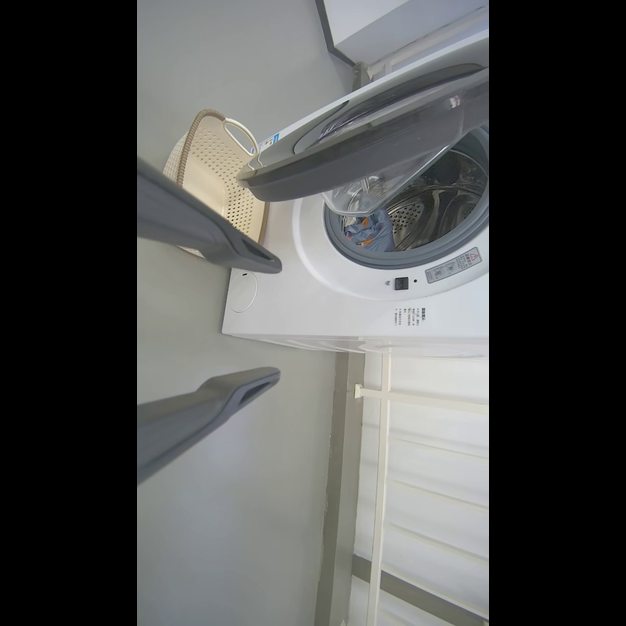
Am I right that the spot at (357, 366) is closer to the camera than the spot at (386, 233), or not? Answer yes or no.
no
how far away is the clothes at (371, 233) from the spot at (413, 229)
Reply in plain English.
The distance is about 7.5 in.
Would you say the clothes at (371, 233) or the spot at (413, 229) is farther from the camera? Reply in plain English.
The spot at (413, 229) is further.
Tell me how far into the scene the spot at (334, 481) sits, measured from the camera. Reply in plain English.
It's about 38.3 in away.
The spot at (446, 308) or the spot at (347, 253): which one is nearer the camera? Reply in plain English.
That would be the spot at (446, 308).
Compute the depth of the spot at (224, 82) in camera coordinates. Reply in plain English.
Somewhere near 24.6 in.
